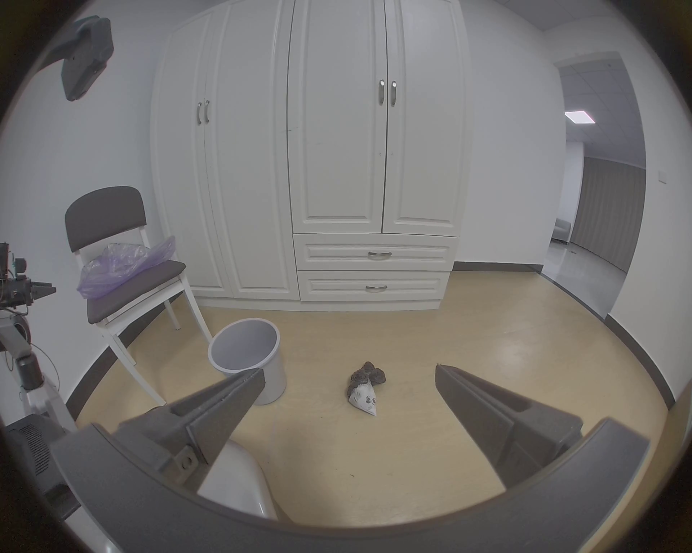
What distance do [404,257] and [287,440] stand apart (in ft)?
2.845

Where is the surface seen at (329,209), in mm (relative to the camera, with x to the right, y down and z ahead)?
(-70, -288, 772)

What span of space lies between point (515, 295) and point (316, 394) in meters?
1.576

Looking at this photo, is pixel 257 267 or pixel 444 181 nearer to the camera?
pixel 444 181

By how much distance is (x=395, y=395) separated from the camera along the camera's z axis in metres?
0.594

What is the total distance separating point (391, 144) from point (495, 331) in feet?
3.523

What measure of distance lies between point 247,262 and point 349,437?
0.865 m

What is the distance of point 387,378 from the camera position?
26.07 inches

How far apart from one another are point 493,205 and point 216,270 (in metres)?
2.051

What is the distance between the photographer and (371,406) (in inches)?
20.69

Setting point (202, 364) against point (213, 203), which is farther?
point (213, 203)

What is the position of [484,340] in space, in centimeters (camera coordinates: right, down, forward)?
(71.5, 32.6, 79.5)

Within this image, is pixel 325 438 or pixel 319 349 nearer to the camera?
pixel 325 438

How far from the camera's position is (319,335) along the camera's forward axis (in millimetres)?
878

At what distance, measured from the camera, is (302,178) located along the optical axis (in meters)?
0.708

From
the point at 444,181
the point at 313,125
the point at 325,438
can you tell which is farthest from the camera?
the point at 444,181

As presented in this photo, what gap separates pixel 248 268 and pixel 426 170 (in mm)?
960

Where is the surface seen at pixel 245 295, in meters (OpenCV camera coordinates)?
(-0.562, 0.105, 0.976)

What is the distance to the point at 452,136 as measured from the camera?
2.016ft

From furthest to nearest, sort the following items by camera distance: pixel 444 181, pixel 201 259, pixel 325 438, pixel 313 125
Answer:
pixel 201 259, pixel 444 181, pixel 313 125, pixel 325 438

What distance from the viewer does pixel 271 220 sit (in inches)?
30.90

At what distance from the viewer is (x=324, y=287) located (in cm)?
95.2

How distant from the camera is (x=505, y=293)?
1194mm
